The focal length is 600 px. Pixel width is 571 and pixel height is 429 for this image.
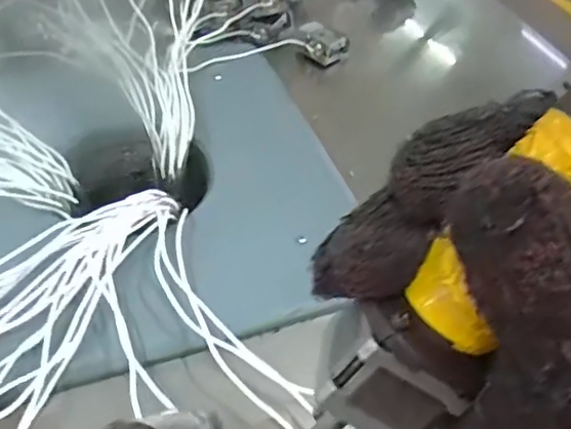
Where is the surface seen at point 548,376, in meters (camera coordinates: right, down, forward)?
(0.060, 0.037, 0.137)

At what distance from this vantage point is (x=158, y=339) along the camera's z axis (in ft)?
1.236

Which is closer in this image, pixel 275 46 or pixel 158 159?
pixel 158 159

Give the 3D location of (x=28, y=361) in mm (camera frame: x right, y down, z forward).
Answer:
(-151, 86, 354)

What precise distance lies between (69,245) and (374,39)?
572 millimetres

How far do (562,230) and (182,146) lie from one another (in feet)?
1.184

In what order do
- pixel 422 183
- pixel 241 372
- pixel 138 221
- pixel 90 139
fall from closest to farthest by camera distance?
1. pixel 422 183
2. pixel 241 372
3. pixel 138 221
4. pixel 90 139

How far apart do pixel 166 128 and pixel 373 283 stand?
0.324m

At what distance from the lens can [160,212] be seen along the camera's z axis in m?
0.423

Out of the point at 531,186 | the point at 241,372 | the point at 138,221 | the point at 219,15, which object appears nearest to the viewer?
the point at 531,186

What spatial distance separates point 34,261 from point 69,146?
0.176 metres

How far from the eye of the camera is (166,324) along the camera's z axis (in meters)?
0.383

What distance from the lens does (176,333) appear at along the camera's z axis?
0.380m

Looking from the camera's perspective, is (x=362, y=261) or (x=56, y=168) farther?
(x=56, y=168)

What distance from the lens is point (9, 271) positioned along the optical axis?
37.5 centimetres

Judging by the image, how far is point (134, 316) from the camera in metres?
0.385

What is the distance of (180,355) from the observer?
1.231 ft

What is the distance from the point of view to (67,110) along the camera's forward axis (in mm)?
533

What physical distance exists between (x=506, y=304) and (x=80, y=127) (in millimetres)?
466

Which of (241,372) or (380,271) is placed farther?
(241,372)

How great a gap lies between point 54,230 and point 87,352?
0.087 metres

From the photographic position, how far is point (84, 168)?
0.536m

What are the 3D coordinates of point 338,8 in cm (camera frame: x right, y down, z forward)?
(7.3, -28.0, 82.3)
